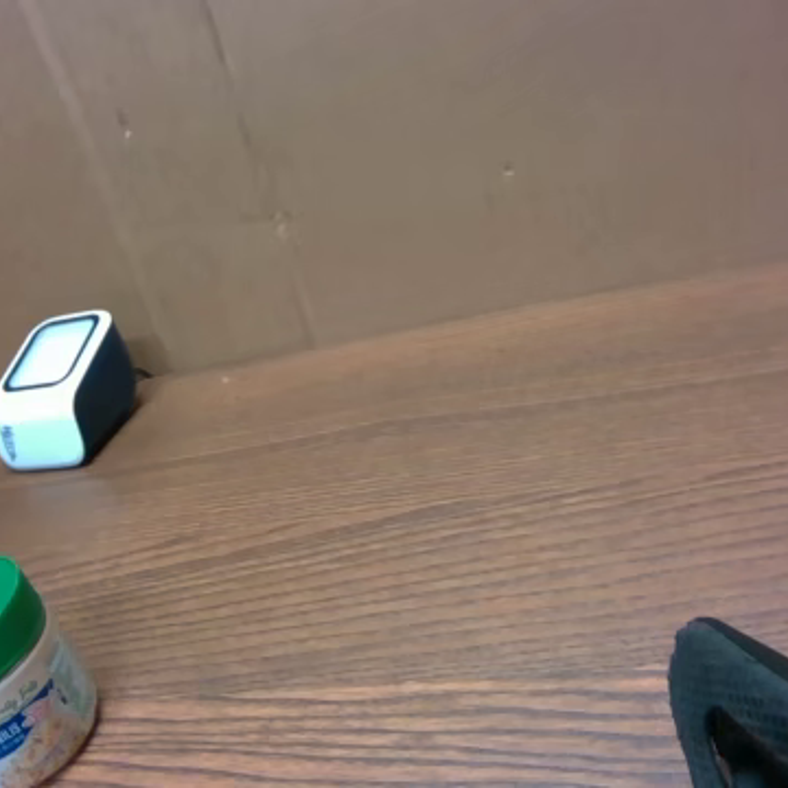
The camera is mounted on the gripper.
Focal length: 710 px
Prompt: What translation, sideways and vertical only, points the jaws at the jar?
Response: Left: 12.7 cm, down: 15.6 cm

Prompt: How far is the jar beyond where the jaws currently end, along the gripper axis?
Response: 14.1 cm

